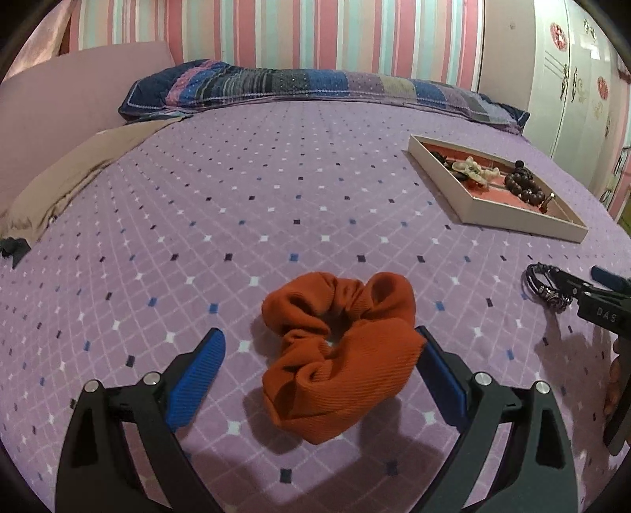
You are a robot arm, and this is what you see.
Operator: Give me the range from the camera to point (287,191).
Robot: 0.278 m
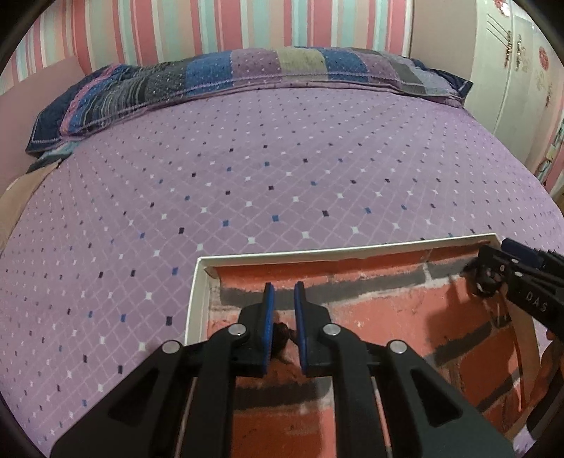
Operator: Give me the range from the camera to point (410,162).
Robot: 0.306 m
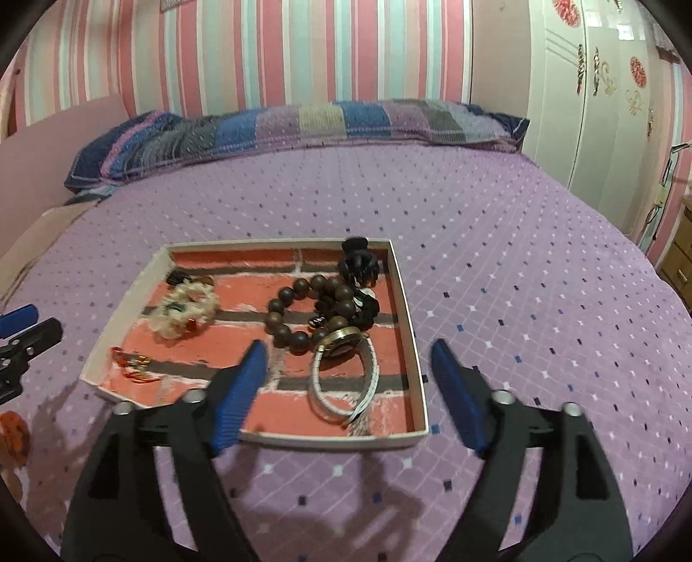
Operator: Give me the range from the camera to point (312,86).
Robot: 1.242 m
